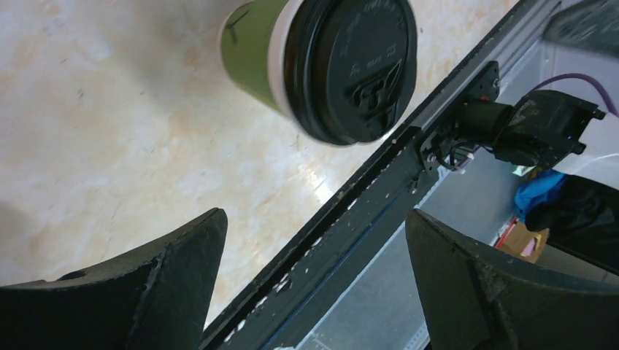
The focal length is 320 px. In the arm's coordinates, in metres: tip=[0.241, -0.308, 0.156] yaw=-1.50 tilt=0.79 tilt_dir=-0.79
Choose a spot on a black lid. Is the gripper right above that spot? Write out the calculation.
Black lid: at (351, 45)
Spot straight below the gripper: (208, 145)
Offset right in the image ≈ 0.028 m
Offset up in the image ≈ 0.075 m
Image right, in the arm's axes = (cos(yaw), sin(yaw)) = (cos(-1.50), sin(-1.50)) = (0.071, -0.997)
Image up, in the arm's axes = (-sin(yaw), cos(yaw)) = (0.997, 0.071)
Move = offset right · image right + offset up · image up = 0.028 · (0.071, -0.997) + 0.075 · (0.997, 0.071) = (0.077, -0.023) m
New position = tip + move = (0.241, -0.308) + (0.077, -0.023) = (0.318, -0.331) m
Distance to move = √(0.077² + (-0.023)²) = 0.080 m
Lined up (within 0.02 m)? 0.080 ≥ 0.02, so no
